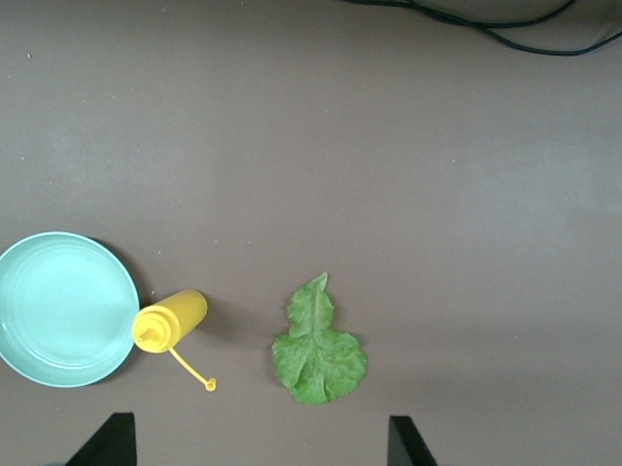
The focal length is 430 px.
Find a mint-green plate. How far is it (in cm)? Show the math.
Position in the image: (60, 297)
Endpoints: (47, 384), (72, 233)
Apparent size = sqrt((72 - 47)**2 + (384 - 233)**2) = 153 px
Physical size ~ 19.6 cm
Depth = focal length * physical size / apparent size = 430 * 19.6 / 153 = 55.1 cm
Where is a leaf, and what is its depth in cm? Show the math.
Position in the image: (319, 360)
Endpoints: (291, 303), (337, 397)
Apparent size = sqrt((337 - 291)**2 + (397 - 303)**2) = 105 px
Physical size ~ 13.9 cm
Depth = focal length * physical size / apparent size = 430 * 13.9 / 105 = 56.9 cm
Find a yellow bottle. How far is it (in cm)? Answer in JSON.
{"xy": [166, 321], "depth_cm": 41.1}
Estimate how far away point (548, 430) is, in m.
0.570
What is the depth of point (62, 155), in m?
0.543
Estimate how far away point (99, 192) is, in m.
0.547
